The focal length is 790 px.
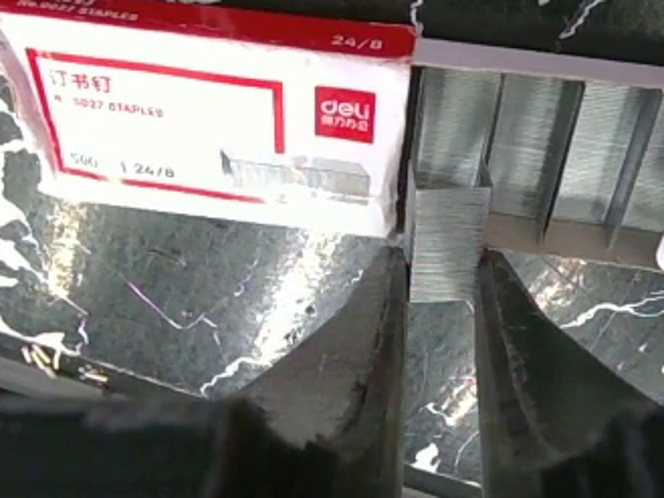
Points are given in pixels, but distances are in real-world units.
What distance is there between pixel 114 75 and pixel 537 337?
0.266 feet

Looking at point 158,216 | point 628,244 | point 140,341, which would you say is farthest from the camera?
point 140,341

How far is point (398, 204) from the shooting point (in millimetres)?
145

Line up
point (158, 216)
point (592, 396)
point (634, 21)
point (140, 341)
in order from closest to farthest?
point (592, 396)
point (634, 21)
point (158, 216)
point (140, 341)

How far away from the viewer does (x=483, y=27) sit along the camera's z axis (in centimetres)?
12.6

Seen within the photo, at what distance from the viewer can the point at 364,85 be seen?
0.125 m

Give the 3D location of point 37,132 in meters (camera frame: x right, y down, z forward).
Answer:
(-0.051, -0.021, 0.146)

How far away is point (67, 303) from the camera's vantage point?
0.649ft

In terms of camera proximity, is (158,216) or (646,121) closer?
(646,121)

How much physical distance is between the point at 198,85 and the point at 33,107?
0.102 ft

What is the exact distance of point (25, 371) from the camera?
0.246 meters

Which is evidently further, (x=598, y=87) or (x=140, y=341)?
(x=140, y=341)

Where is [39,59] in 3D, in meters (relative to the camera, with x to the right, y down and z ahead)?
(-0.047, -0.031, 0.135)

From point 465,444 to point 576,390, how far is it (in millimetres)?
136

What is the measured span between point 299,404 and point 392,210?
6.7 cm

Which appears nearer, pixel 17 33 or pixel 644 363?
pixel 17 33

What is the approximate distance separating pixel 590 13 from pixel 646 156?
28 mm

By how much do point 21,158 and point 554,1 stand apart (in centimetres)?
11.0

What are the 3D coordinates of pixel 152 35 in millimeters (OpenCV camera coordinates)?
(-28, -34, 127)

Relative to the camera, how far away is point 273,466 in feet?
0.148

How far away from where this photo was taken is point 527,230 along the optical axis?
0.479 feet

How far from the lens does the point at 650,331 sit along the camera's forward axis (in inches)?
6.64

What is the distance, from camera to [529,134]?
0.431ft
